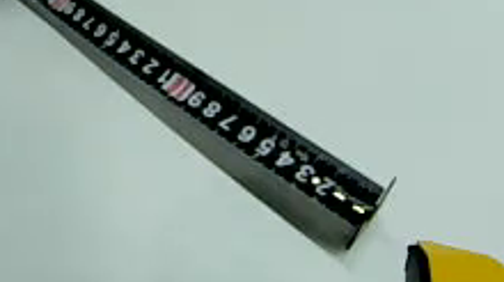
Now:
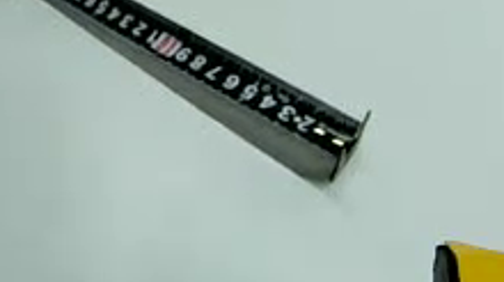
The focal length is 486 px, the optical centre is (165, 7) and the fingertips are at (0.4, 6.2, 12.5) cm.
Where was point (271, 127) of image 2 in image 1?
[288, 189]
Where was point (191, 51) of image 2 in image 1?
[204, 96]
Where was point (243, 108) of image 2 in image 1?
[259, 166]
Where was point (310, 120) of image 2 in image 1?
[330, 182]
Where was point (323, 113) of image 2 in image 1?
[344, 175]
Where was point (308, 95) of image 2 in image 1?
[328, 154]
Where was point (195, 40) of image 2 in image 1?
[210, 83]
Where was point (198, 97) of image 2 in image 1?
[210, 148]
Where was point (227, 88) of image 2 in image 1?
[242, 141]
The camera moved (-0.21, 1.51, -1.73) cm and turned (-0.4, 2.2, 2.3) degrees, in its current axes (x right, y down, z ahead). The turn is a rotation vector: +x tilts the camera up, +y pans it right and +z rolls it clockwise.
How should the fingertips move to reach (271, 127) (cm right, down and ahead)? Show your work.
In image 1: (288, 189)
Lens distortion: too large to triangulate
Estimated depth ~ 19.1 cm
Right of the camera ~ 4.3 cm
Down from the camera ~ 4.9 cm
From the fingertips = (right, down, depth) - fingertips = (4.3, 4.9, 19.1) - (0.4, 6.2, 12.5) = (3.9, -1.3, 6.6) cm
If I closed now, would that point be between the fingertips? no
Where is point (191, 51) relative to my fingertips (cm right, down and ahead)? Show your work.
In image 1: (204, 96)
Lens distortion: small
With the camera's turn undone = (204, 96) rotated by (0.4, -2.2, -2.3) degrees = (189, 91)
Shift in y = 91 - 51 = 40 px
Pixels from centre = 91 - 7 = 84 px
Depth = (focal length * move down - pixels from centre * move ahead) / shift = (486 * 1.51 - 84 * (-1.73)) / 40 = (733.86 - (-145.32)) / 40 = 879.18 / 40 = 22.0 cm
Right of the camera = (x - centre x) * depth / focal length = (191 - 165) * 22.0 / 486 = 1.2 cm
Down from the camera = (y - centre y) * depth / focal length = (51 - 7) * 22.0 / 486 = 2.0 cm
From the fingertips = (right, down, depth) - fingertips = (1.2, 2.0, 22.0) - (0.4, 6.2, 12.5) = (0.8, -4.2, 9.5) cm
If I closed now, would that point be between the fingertips? no
